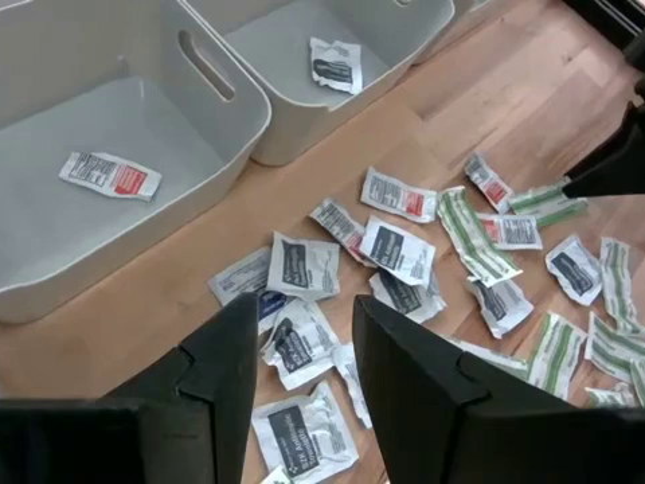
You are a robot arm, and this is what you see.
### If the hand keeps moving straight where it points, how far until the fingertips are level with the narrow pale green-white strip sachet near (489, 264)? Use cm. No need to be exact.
around 22 centimeters

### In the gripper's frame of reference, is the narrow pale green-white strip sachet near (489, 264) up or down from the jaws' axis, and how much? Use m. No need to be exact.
down by 0.07 meters

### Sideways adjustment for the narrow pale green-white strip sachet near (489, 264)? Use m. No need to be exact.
right by 0.16 meters

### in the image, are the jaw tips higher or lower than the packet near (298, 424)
higher

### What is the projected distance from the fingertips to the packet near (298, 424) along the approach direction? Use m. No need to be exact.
around 0.11 meters

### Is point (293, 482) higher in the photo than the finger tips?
no

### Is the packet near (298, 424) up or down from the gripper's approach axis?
down

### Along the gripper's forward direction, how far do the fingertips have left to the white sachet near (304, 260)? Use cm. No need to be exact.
around 19 centimeters

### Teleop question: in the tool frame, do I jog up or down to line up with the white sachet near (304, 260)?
down

